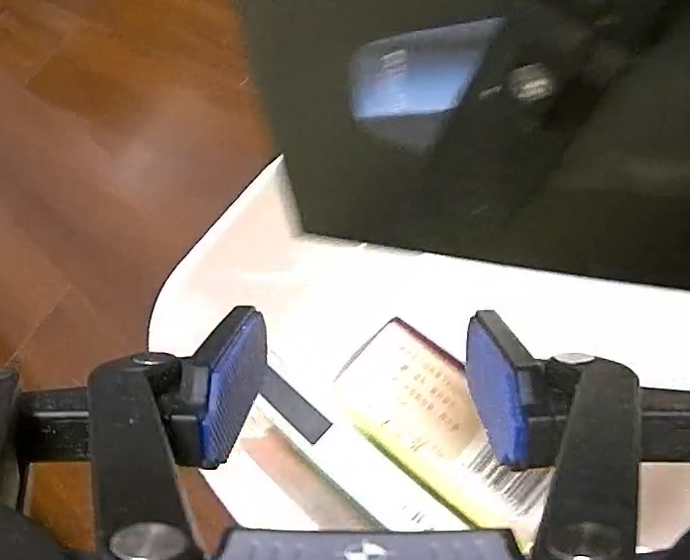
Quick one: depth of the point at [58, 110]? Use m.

0.932

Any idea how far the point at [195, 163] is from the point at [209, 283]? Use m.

0.479

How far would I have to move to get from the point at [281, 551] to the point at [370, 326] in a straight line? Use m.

0.227

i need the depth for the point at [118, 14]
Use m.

1.002

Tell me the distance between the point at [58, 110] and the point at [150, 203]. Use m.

0.284

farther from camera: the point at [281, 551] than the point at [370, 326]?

nope

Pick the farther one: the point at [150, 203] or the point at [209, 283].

point at [150, 203]

